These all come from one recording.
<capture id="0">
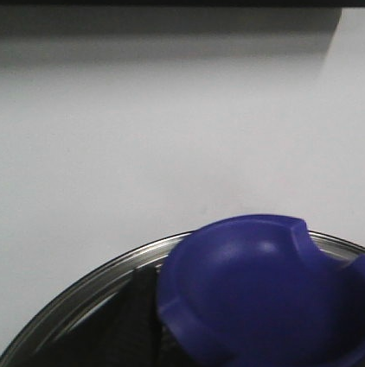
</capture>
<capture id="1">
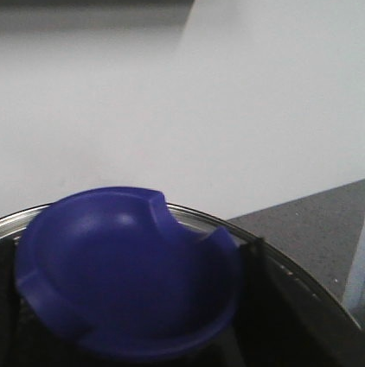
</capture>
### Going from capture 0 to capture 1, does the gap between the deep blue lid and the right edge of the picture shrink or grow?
grow

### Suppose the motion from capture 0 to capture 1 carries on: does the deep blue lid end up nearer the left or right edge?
left

